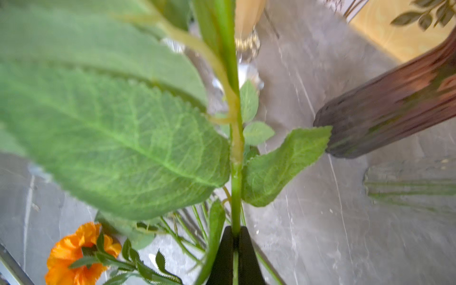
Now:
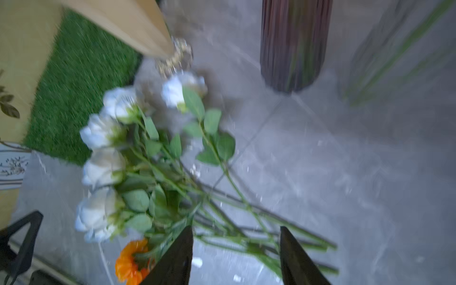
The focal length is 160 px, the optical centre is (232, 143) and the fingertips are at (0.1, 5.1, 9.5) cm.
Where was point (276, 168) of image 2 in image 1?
[284, 211]
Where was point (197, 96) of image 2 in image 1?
[255, 100]
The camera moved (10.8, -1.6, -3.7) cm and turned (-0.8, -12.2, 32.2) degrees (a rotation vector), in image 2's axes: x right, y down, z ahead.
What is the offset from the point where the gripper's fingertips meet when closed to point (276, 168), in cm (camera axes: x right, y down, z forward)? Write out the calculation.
Match in image 1: (284, 211)
Lens distortion: small
Corrected for the turn = (284, 211) rotated by (0.8, 12.2, -32.2) degrees = (356, 164)
Parallax in x = 356 - 276 = 80 px
Pixels from centre = 356 - 232 = 124 px
Depth = (focal length · move right - pixels from centre · move ahead) / parallax = (160 · 10.8 - 124 · (-3.7)) / 80 = (1728 - (-458.8)) / 80 = 2186.8 / 80 = 27.3 cm
Right of the camera ≈ 7.4 cm
Down from the camera ≈ 4.1 cm
Offset = (right, down, depth) - fingertips = (7.4, 4.1, 27.3) - (0.1, 5.1, 9.5) = (7.3, -1.0, 17.8) cm
Between the fingers? no
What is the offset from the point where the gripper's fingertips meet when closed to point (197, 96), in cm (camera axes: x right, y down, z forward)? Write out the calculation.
Match in image 1: (255, 100)
Lens distortion: small
Corrected for the turn = (255, 100) rotated by (0.8, 12.2, -32.2) degrees = (261, 81)
Parallax in x = 261 - 197 = 64 px
Pixels from centre = 261 - 232 = 29 px
Depth = (focal length · move right - pixels from centre · move ahead) / parallax = (160 · 10.8 - 29 · (-3.7)) / 64 = (1728 - (-107.3)) / 64 = 1835.3 / 64 = 28.7 cm
Right of the camera ≈ -6.4 cm
Down from the camera ≈ -7.8 cm
Offset = (right, down, depth) - fingertips = (-6.4, -7.8, 28.7) - (0.1, 5.1, 9.5) = (-6.5, -12.9, 19.2) cm
Between the fingers? no
